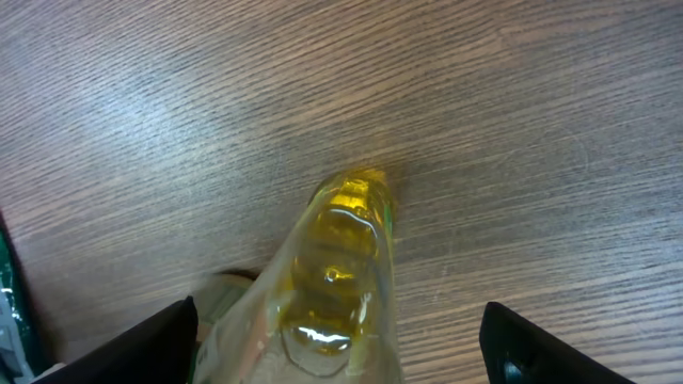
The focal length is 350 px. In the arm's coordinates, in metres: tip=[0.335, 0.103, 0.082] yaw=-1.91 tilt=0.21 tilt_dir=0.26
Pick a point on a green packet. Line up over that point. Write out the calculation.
Green packet: at (25, 362)
Going straight down, the gripper lands at: (360, 212)
Gap right in the image ≈ -0.228 m
Gap up in the image ≈ -0.114 m
Image right, in the arm's axes = (cos(yaw), sin(yaw)) = (cos(-1.91), sin(-1.91)) = (-0.333, -0.943)
Image up, in the arm's axes = (-sin(yaw), cos(yaw)) = (0.943, -0.333)
Move = gap right × image right + gap up × image up = -0.228 × (-0.333, -0.943) + (-0.114) × (0.943, -0.333) = (-0.032, 0.253) m
New position = tip + move = (0.335, 0.103) + (-0.032, 0.253) = (0.303, 0.356) m
Length of the move = √((-0.032)² + 0.253²) = 0.255 m
Lined up before the move (within 0.02 m)? 0.255 ≥ 0.02, so no
